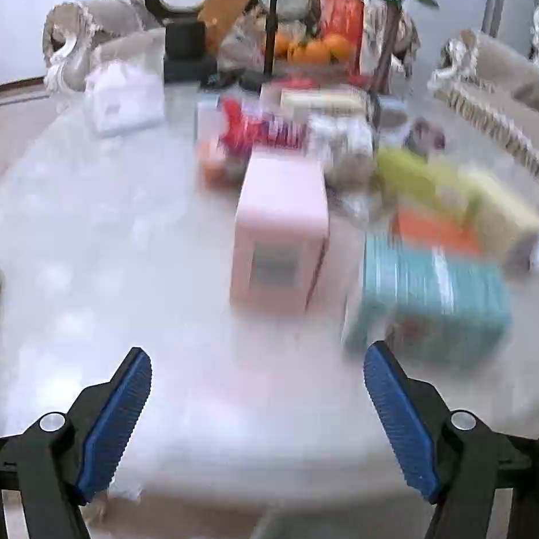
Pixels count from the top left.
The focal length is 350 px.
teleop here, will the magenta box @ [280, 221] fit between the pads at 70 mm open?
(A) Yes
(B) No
(A)
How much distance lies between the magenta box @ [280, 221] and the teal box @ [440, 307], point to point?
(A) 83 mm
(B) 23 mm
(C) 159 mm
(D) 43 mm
(A)
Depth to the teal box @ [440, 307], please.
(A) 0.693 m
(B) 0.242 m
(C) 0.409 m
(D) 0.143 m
(D)
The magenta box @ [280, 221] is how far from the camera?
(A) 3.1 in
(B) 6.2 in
(B)
